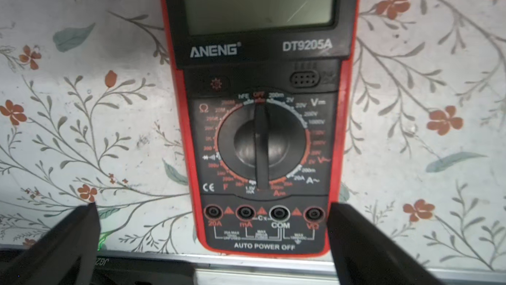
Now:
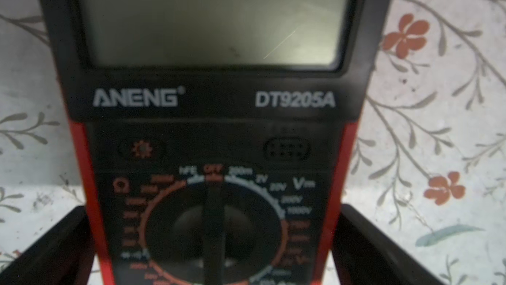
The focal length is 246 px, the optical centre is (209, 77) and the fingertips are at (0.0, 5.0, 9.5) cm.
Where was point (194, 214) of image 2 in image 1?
[249, 127]
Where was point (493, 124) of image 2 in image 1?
[478, 64]
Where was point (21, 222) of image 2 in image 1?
[128, 157]
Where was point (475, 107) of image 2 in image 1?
[459, 51]
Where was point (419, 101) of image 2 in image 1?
[411, 50]
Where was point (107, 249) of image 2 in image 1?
[193, 153]
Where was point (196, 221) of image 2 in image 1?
[250, 132]
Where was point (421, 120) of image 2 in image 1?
[415, 65]
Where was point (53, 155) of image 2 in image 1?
[150, 107]
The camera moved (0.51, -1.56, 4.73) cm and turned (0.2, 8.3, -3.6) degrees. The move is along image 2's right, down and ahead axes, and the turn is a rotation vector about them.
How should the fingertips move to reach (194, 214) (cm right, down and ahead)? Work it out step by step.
In image 1: (249, 127)
Lens distortion: small
With the camera's turn undone = (249, 127) rotated by (-0.2, -8.3, 3.6) degrees = (210, 129)
Disparity in y = 129 − 214 = -85 px
Pixels from centre = 129 − 77 = 52 px
Depth = (focal length × move down − pixels from centre × move ahead) / disparity = (246 × (-1.56) − 52 × 4.73) / (-85) = (-383.76 − 245.96) / (-85) = -629.72 / (-85) = 7.4 cm
Right of the camera ≈ -0.5 cm
Down from the camera ≈ 3.9 cm
From the fingertips = (right, down, depth) − fingertips = (-0.5, 3.9, 7.4) − (0.0, 5.0, 9.5) = (-0.5, -1.1, -2.1) cm
Between the fingers? no
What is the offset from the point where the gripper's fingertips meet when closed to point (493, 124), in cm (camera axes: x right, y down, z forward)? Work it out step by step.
In image 1: (478, 64)
Lens distortion: small
With the camera's turn undone = (478, 64) rotated by (-0.2, -8.3, 3.6) degrees = (410, 80)
Disparity in x = 410 − 493 = -83 px
Pixels from centre = 410 − 209 = 201 px
Depth = (focal length × move right − pixels from centre × move ahead) / disparity = (246 × 0.51 − 201 × 4.73) / (-83) = (125.46 − 950.73) / (-83) = -825.27 / (-83) = 9.9 cm
Right of the camera = (x − centre x) × depth / focal length = (493 − 209) × 9.9 / 246 = 11.4 cm
Down from the camera = (y − centre y) × depth / focal length = (124 − 77) × 9.9 / 246 = 1.9 cm
From the fingertips = (right, down, depth) − fingertips = (11.4, 1.9, 9.9) − (0.0, 5.0, 9.5) = (11.4, -3.1, 0.4) cm
Between the fingers? no
